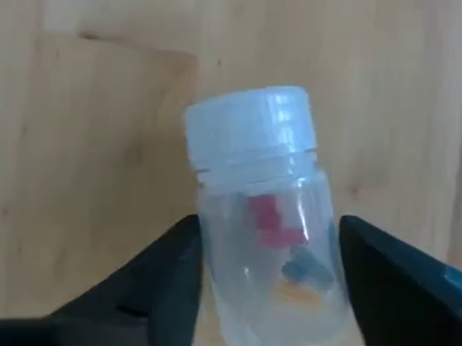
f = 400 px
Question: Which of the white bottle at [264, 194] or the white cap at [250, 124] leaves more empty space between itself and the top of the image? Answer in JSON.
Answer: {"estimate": "the white bottle"}

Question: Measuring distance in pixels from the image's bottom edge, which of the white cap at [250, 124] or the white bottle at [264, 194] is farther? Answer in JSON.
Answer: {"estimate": "the white cap"}

